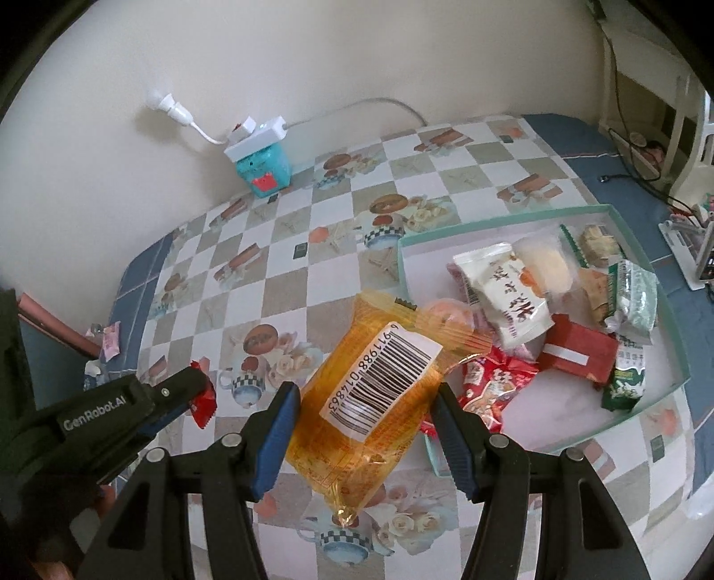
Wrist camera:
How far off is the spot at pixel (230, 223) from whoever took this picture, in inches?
18.3
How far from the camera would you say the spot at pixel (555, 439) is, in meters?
0.174
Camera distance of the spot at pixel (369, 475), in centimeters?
10.3
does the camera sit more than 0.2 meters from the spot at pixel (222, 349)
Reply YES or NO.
YES
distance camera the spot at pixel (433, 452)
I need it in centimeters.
19.7
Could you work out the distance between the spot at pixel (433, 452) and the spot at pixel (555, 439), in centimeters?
11.1
